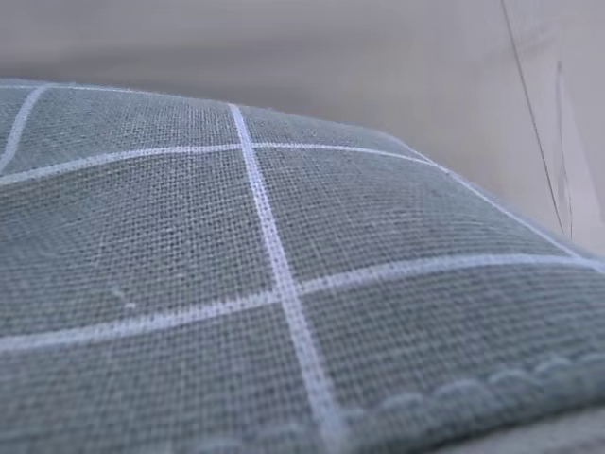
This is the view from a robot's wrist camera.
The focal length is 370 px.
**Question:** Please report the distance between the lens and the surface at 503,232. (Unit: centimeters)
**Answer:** 7.9 centimeters.

